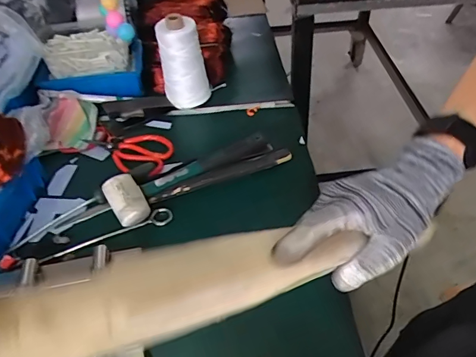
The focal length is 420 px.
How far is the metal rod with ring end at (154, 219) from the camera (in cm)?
62.0
